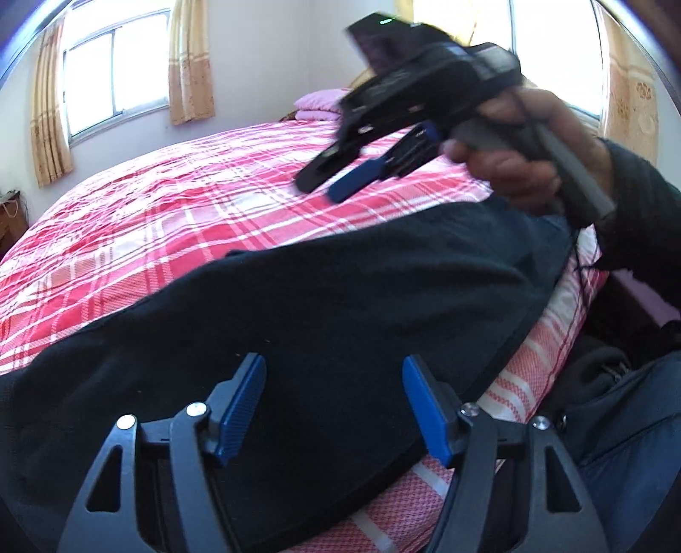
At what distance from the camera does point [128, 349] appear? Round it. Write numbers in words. Twelve centimetres.
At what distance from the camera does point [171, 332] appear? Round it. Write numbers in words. Thirteen centimetres.
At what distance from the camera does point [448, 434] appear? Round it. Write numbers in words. Six centimetres.
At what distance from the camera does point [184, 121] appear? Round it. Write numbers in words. One hundred thirty-eight centimetres.
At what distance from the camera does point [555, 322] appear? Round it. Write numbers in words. Sixteen centimetres.
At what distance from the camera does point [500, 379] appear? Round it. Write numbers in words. Thirteen centimetres.
